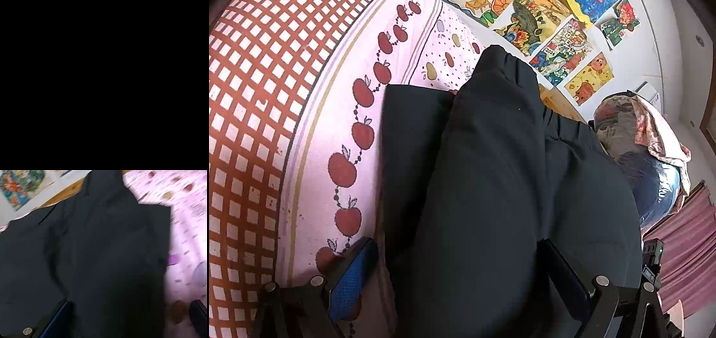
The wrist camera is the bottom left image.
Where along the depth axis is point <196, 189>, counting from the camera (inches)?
approximately 6.1 inches
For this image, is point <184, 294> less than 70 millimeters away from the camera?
nope
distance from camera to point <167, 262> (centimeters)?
approximately 11.4 centimeters
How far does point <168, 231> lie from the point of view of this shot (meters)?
approximately 0.132 meters
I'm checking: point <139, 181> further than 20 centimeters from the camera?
yep
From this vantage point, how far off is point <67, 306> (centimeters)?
approximately 10.5 centimeters
